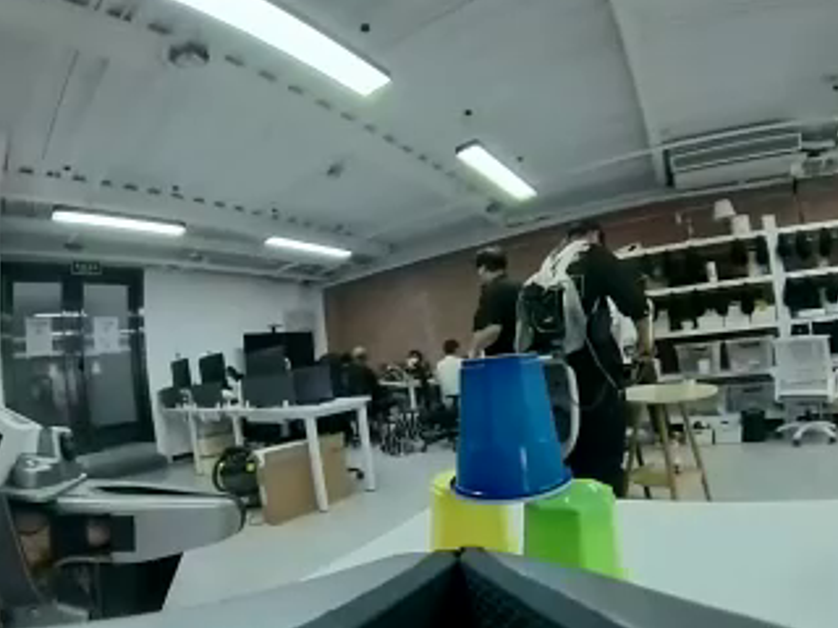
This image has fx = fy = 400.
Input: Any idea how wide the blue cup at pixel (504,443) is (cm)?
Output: My estimate is 5.3 cm.
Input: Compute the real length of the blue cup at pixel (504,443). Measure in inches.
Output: Around 3.0 in long.
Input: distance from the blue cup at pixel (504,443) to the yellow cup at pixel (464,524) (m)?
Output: Just about 0.065 m.
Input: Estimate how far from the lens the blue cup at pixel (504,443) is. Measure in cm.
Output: 20.4 cm from the camera.
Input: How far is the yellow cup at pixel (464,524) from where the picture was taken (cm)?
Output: Approximately 23.0 cm.
